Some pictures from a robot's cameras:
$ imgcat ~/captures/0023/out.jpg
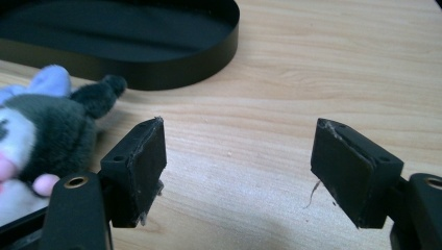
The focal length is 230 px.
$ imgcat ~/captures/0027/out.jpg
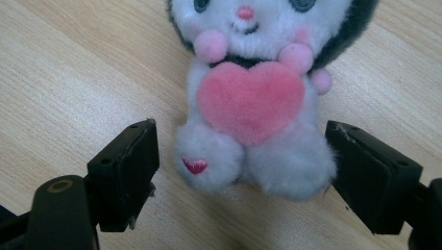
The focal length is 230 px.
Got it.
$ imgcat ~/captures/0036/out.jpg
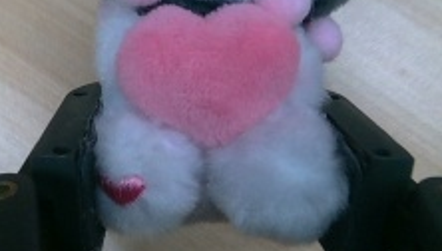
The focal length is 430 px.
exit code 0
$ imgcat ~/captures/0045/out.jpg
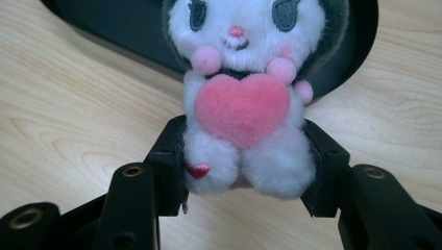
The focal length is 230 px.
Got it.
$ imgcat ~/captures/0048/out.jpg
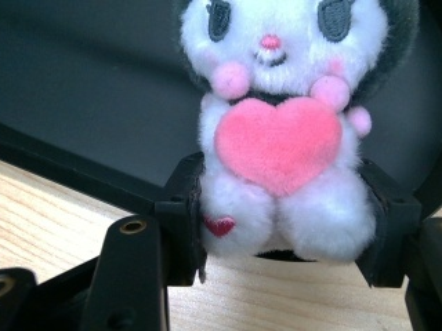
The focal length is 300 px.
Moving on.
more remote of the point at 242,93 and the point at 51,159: point at 51,159
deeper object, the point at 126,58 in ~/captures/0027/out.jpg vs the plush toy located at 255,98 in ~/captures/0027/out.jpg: point at 126,58 in ~/captures/0027/out.jpg
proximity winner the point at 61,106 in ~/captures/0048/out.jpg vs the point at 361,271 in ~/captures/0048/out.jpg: point at 361,271 in ~/captures/0048/out.jpg
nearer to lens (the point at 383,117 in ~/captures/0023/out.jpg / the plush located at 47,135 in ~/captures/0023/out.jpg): plush located at 47,135 in ~/captures/0023/out.jpg
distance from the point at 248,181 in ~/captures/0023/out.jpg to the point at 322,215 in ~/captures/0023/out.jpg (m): 0.045
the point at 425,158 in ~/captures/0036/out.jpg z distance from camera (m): 0.155
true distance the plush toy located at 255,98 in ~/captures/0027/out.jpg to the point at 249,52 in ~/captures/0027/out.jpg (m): 0.016
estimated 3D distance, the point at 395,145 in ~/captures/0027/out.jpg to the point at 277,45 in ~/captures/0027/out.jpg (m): 0.091
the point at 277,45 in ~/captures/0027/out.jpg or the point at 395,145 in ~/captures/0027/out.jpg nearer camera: point at 277,45 in ~/captures/0027/out.jpg
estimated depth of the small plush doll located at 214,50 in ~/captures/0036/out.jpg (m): 0.064
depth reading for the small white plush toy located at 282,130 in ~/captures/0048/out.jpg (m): 0.064
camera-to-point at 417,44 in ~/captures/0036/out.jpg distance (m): 0.155
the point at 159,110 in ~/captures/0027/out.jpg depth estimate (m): 0.114
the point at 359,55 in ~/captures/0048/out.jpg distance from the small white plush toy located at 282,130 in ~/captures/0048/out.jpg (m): 0.024
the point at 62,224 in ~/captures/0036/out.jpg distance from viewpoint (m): 0.074
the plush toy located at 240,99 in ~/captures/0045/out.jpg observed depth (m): 0.064
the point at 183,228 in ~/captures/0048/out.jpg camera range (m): 0.076
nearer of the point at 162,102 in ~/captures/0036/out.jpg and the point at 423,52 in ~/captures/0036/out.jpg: point at 162,102 in ~/captures/0036/out.jpg
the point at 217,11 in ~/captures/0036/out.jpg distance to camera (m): 0.067
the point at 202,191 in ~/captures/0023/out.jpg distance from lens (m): 0.136
